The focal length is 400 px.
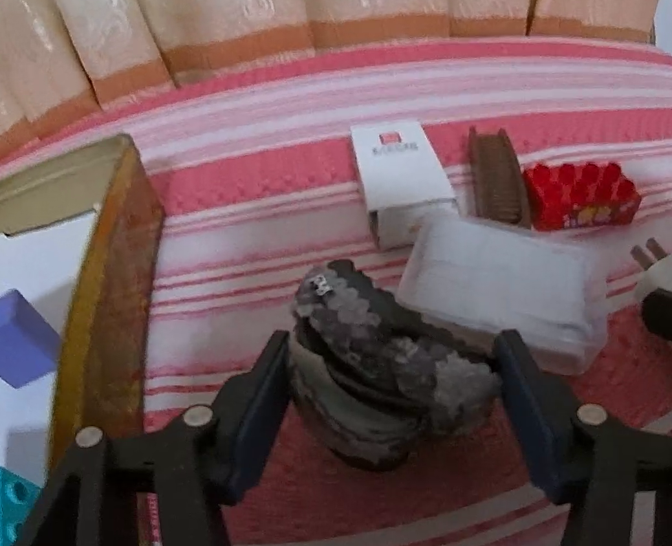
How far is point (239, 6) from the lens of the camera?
31.1 cm

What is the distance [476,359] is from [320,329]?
45 millimetres

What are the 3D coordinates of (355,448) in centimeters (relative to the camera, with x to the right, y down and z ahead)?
(0.4, 4.5, 9.5)

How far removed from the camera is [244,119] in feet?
0.948

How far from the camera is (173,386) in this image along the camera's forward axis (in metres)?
0.150

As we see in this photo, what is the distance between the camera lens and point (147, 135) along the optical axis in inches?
11.75

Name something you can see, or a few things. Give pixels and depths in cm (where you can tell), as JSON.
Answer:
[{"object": "open gold tin", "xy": [108, 273], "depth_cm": 14.1}, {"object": "purple block", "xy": [11, 345]}]

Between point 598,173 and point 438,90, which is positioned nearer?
point 598,173

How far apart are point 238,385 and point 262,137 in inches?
8.40

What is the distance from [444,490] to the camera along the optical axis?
11.3 cm

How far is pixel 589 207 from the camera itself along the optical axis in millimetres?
167

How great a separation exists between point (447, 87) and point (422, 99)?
0.032 meters

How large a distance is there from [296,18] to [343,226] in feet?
0.879

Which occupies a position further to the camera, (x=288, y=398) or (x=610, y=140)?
(x=610, y=140)

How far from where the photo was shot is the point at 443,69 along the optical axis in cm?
31.7

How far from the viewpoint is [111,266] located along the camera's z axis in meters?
0.145

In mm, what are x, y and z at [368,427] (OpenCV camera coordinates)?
(7, 38, 92)

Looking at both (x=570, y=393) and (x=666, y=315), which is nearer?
(x=570, y=393)
